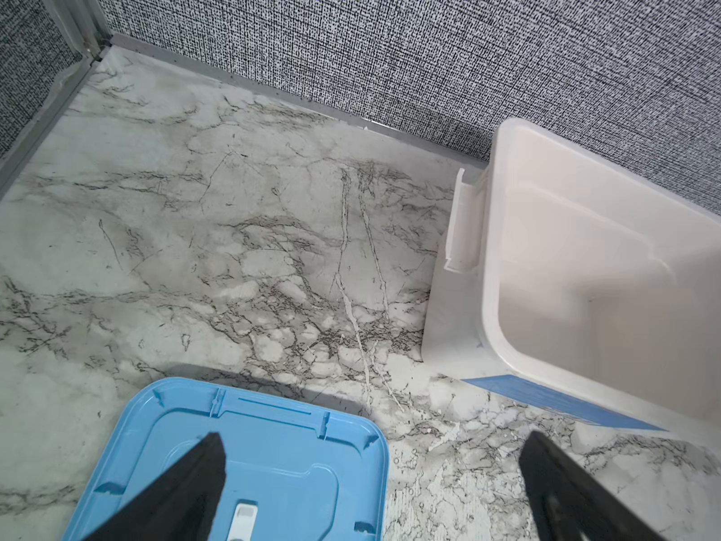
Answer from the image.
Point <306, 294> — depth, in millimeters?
It's roughly 358 millimeters from the lens.
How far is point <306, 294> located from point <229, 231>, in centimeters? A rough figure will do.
roughly 12 centimeters
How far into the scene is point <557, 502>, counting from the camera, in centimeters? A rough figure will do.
7 centimeters, roughly.
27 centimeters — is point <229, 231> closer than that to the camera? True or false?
False
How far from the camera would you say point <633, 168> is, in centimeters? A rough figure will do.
Looks like 52 centimeters.
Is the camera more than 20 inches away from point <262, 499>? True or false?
False
